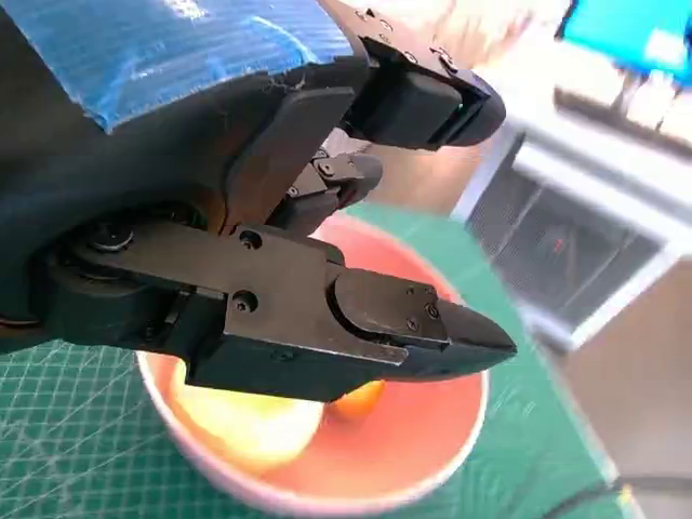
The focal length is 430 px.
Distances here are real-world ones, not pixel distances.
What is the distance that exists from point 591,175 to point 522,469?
0.730m

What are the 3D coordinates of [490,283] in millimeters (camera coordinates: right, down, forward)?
(157, 23, 456)

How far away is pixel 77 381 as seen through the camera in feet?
0.862

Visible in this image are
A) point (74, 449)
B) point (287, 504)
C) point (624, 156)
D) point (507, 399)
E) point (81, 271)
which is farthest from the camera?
point (624, 156)

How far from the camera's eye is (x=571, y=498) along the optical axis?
0.298 metres

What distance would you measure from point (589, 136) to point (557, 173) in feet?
0.310

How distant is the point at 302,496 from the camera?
0.163 meters

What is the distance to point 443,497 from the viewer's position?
10.77 inches

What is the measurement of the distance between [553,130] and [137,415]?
874mm

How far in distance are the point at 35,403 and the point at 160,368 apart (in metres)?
0.112

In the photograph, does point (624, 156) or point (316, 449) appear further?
point (624, 156)

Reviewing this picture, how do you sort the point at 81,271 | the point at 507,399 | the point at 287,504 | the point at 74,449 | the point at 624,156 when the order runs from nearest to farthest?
the point at 81,271, the point at 287,504, the point at 74,449, the point at 507,399, the point at 624,156

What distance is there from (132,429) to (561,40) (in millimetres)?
1002

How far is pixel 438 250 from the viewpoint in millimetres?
474

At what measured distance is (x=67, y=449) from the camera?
0.234m

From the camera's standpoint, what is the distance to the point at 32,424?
238 mm

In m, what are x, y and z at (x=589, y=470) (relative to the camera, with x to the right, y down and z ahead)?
(0.187, 0.159, 0.320)

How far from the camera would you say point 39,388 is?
0.827 feet

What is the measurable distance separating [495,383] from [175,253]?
0.345 metres

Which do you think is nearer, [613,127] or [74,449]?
[74,449]

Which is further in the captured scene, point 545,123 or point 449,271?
point 545,123

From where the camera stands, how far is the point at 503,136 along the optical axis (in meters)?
1.042

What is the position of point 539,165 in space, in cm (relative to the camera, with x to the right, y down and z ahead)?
(41.3, -20.5, 89.7)
